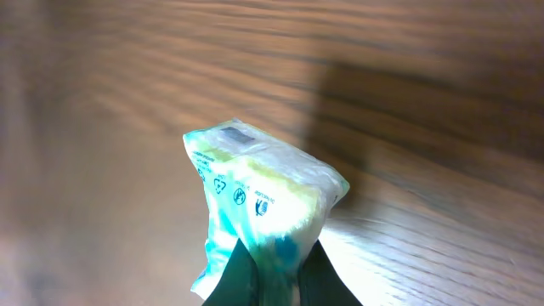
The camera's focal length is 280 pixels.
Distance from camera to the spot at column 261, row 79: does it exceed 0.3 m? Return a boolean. false
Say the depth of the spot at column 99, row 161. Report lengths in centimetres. around 24.5 cm
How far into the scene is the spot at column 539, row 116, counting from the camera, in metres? around 0.106 m
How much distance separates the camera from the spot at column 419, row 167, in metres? around 0.126 m
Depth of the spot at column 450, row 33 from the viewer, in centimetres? around 11.8 cm
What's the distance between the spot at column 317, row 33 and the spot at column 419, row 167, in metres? around 0.085 m
